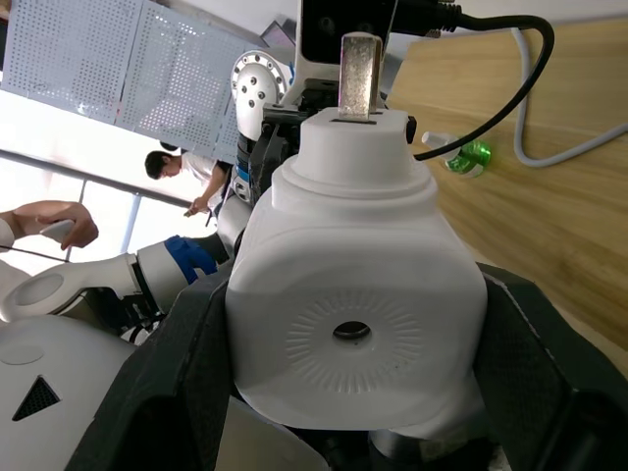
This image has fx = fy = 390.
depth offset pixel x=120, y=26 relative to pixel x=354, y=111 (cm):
108.6
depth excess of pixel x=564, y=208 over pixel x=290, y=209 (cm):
25.7
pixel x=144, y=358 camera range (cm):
6.3
